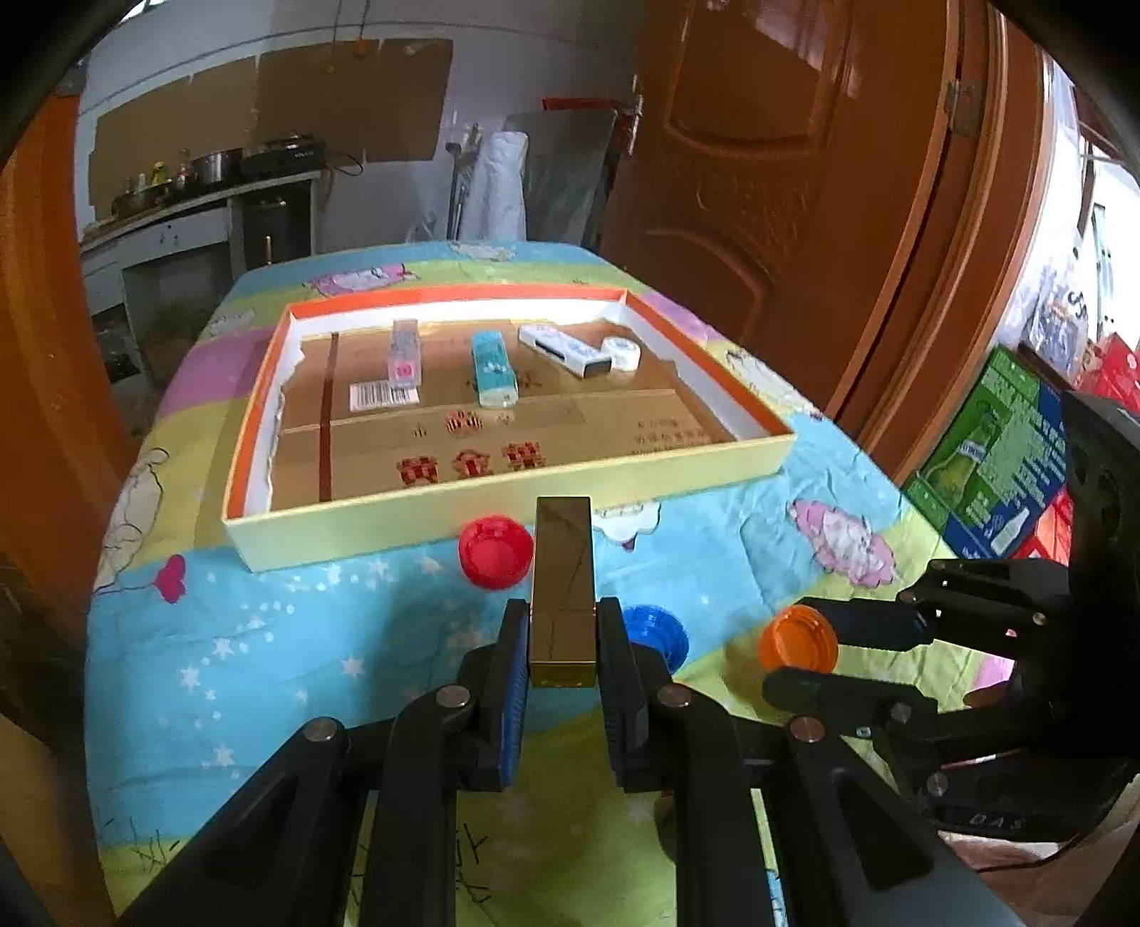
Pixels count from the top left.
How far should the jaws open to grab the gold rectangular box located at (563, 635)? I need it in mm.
around 17 millimeters
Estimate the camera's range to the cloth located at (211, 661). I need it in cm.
around 11.7 centimeters
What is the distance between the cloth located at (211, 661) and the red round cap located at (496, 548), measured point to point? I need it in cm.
around 12.8 centimeters
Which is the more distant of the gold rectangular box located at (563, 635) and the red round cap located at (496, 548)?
the red round cap
